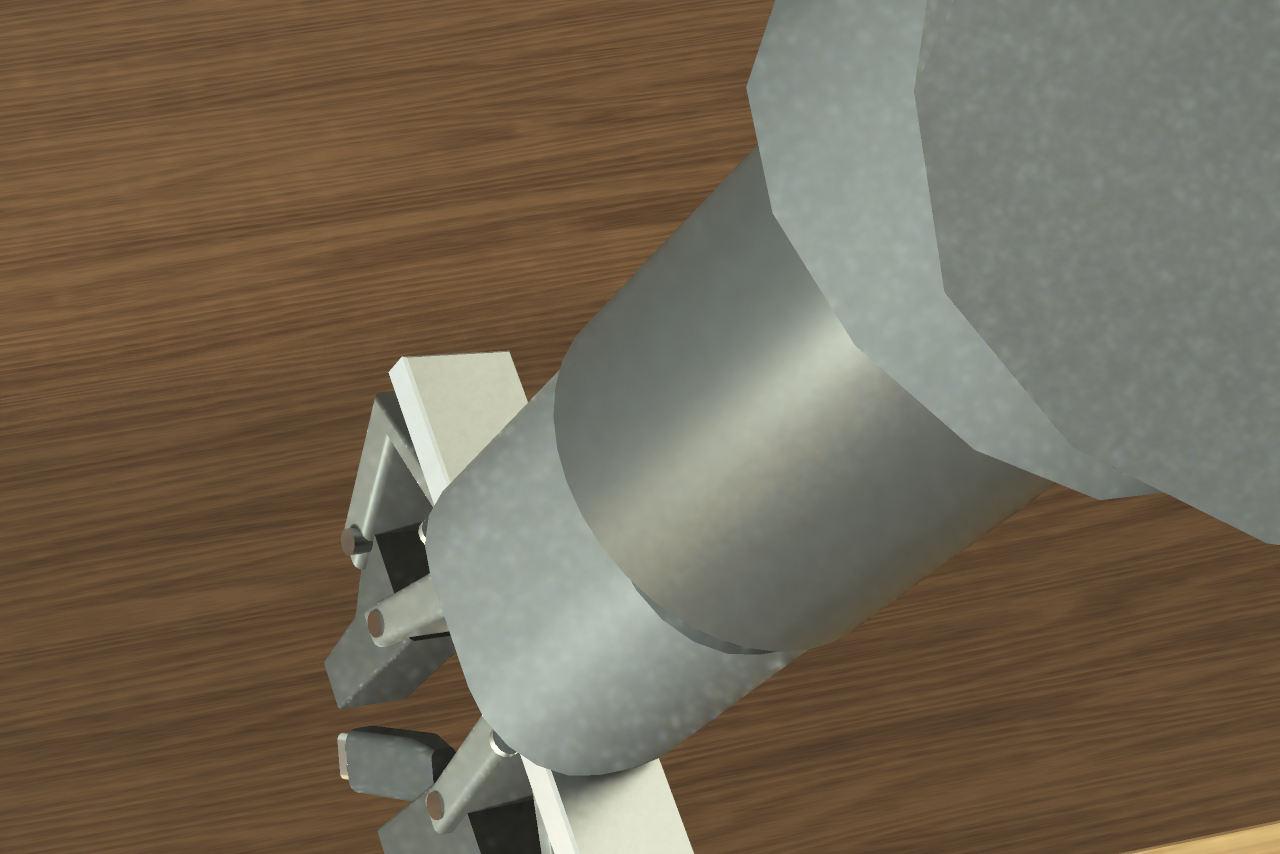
From where this photo was taken, how far away is pixel x=1210, y=93?
about 6.9 inches
Depth check: which is nearer the camera, the plug at pixel x=392, y=761 or pixel x=360, y=441?
the plug at pixel x=392, y=761
At what distance from the camera does pixel x=1024, y=370 appear?
about 7.9 inches
